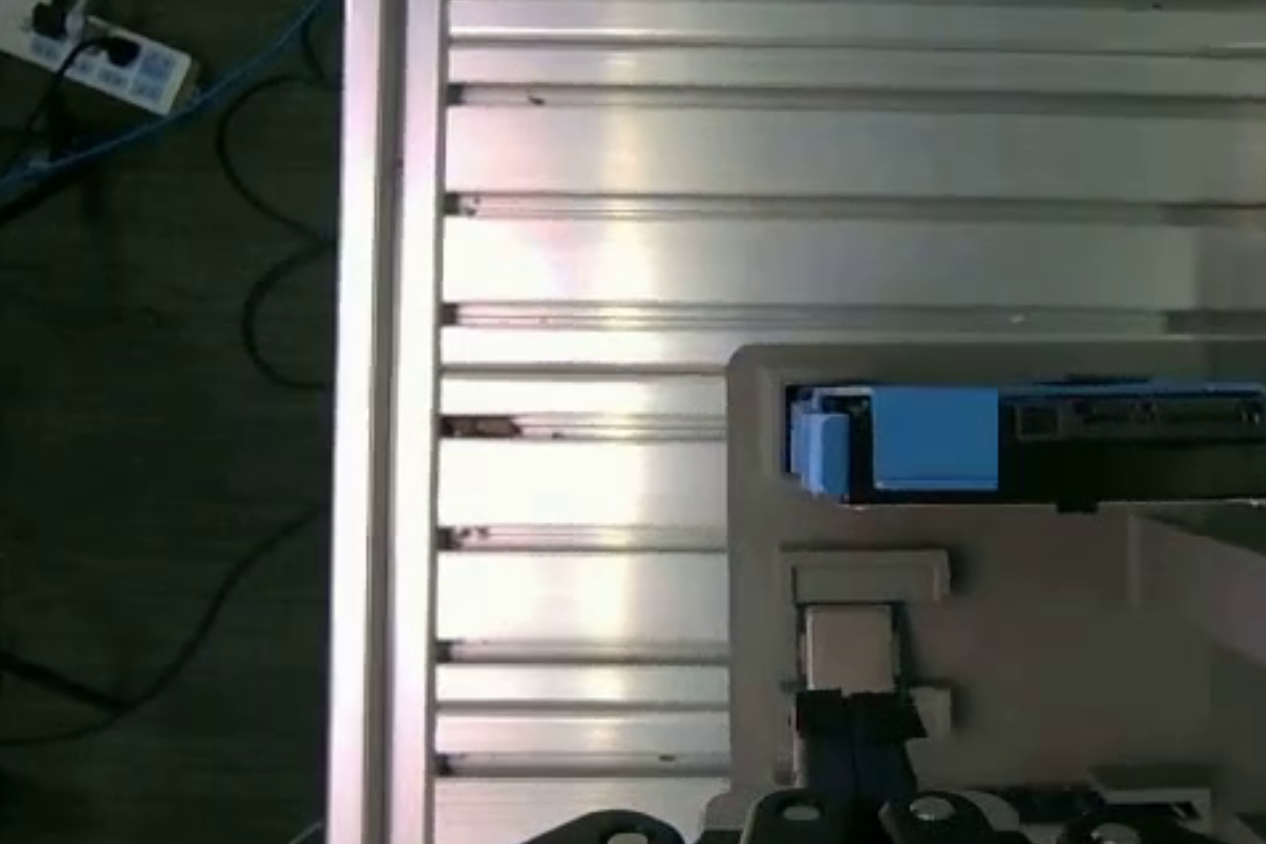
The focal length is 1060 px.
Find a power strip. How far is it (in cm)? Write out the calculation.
Location: (157, 78)
Edges: (77, 80), (101, 21)
Span in the image = sqrt((101 - 77)^2 + (80 - 21)^2) = 64 px
True span ≈ 7.2 cm
Depth = focal length * true span / span in the image = 1060 * 7.2 / 64 = 119.2 cm
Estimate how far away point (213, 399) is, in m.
1.191
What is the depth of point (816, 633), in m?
0.359
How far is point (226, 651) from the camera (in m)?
1.182
